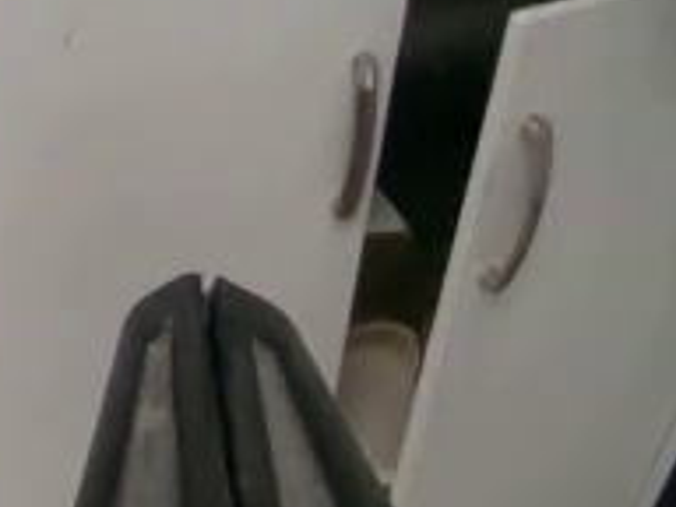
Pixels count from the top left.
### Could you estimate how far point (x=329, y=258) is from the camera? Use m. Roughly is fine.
0.58

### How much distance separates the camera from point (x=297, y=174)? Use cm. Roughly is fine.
54

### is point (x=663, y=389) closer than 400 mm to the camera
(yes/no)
No

